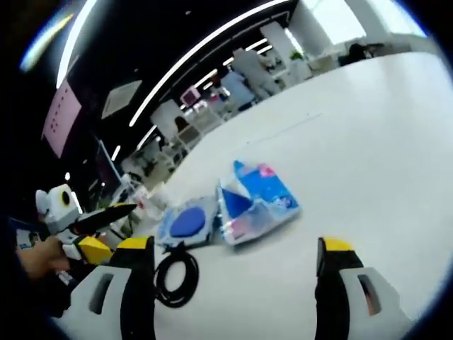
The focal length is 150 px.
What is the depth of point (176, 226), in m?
0.30
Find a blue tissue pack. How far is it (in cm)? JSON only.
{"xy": [255, 201], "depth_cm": 16.0}
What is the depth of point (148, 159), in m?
4.62
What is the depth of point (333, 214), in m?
0.14
